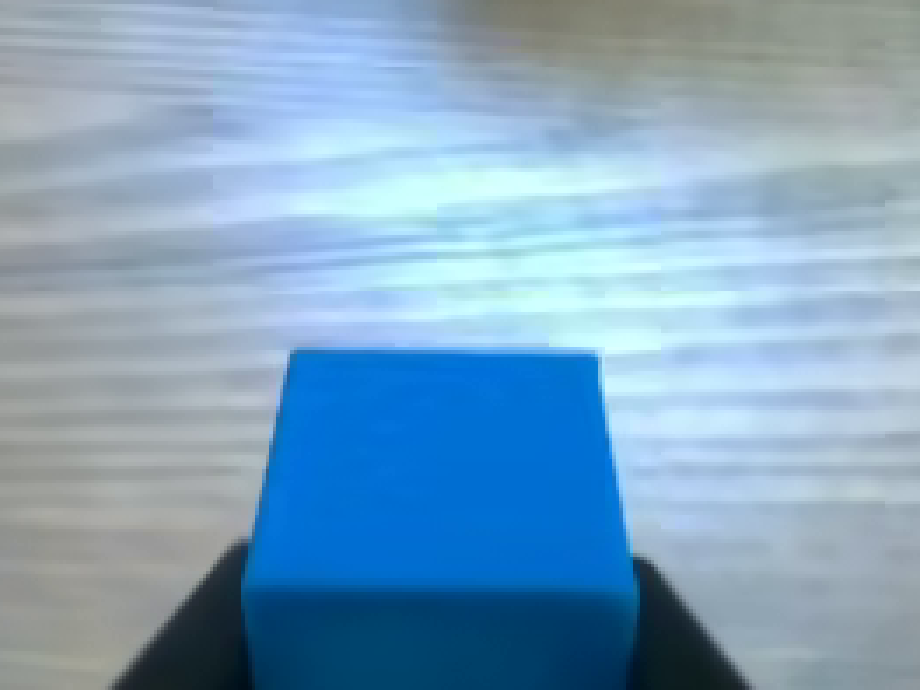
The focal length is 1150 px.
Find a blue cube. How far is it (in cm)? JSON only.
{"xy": [442, 593], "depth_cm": 7.7}
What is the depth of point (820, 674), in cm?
24.0
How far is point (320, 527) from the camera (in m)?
0.08
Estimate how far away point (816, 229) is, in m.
0.20
